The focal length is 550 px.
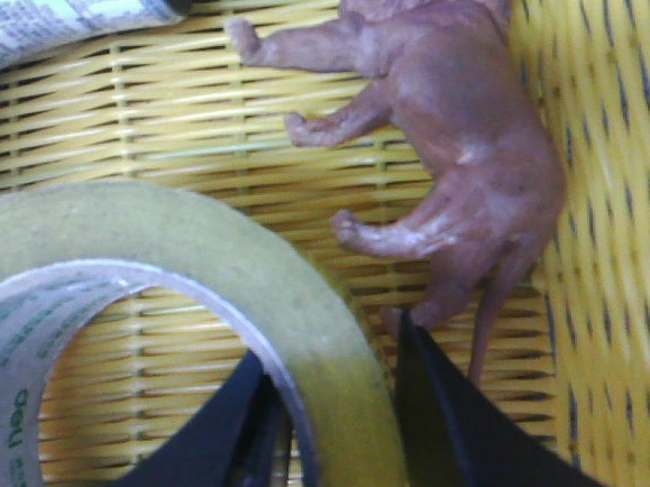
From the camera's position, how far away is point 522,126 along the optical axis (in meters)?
0.121

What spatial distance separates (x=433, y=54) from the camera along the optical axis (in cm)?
12.0

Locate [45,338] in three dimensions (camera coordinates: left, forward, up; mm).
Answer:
(64, 129, -22)

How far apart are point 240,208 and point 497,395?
84 millimetres

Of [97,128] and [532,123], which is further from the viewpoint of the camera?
[97,128]

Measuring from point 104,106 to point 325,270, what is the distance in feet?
0.334

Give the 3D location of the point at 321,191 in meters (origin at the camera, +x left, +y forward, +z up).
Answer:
(0.001, 0.153, 0.015)

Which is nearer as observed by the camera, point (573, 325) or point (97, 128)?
point (573, 325)

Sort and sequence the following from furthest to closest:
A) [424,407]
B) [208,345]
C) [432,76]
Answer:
1. [208,345]
2. [432,76]
3. [424,407]

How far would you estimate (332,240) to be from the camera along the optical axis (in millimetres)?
150

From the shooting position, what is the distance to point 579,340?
132mm

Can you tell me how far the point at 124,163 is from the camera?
6.28 inches

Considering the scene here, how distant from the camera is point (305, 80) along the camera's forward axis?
155mm

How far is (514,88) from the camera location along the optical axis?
0.123 meters

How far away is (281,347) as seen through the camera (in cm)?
9.3

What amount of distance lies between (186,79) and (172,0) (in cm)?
2.7

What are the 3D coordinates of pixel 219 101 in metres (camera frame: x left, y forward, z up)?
(0.031, 0.160, 0.041)

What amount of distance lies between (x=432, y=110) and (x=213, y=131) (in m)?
0.067

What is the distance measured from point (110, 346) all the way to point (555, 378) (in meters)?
0.117

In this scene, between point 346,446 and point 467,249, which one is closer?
point 346,446

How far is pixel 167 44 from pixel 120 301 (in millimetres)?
75

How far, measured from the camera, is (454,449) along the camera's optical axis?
0.238 feet

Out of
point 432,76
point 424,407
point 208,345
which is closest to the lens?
point 424,407
